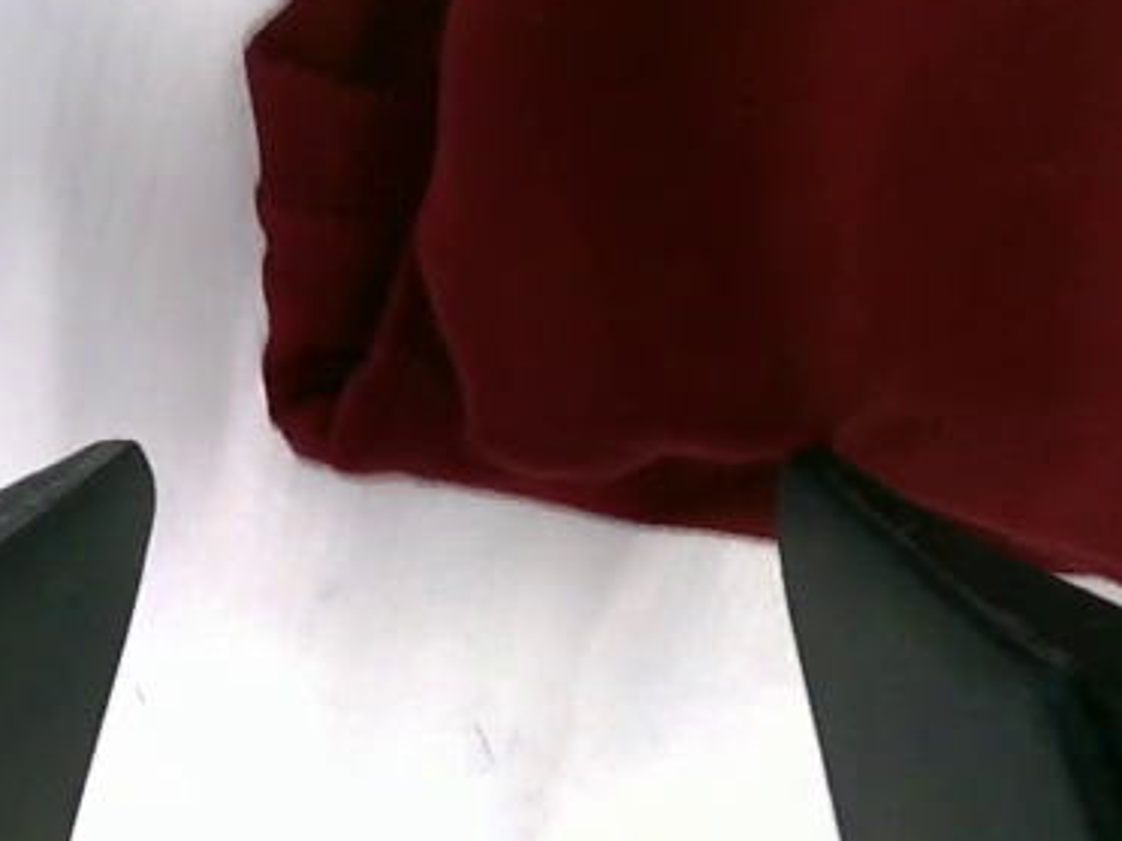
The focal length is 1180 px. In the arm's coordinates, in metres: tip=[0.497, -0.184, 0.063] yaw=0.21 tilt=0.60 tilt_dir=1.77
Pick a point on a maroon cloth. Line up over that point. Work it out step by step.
Maroon cloth: pixel (897, 31)
Going straight down, the gripper lands at: (463, 436)
Offset right in the image ≈ 0.052 m
Offset up in the image ≈ 0.054 m
Image right, in the arm's axes = (cos(yaw), sin(yaw)) = (cos(0.21), sin(0.21)) = (0.978, 0.208)
Image up, in the arm's axes = (-sin(yaw), cos(yaw)) = (-0.208, 0.978)
Move = offset right · image right + offset up · image up = 0.052 · (0.978, 0.208) + 0.054 · (-0.208, 0.978) = (0.040, 0.064) m
Goal = tip + move = (0.497, -0.184) + (0.040, 0.064) = (0.537, -0.120) m
Length of the move = √(0.040² + 0.064²) = 0.075 m
Already lined up (within 0.02 m)? 0.075 ≥ 0.02, so no
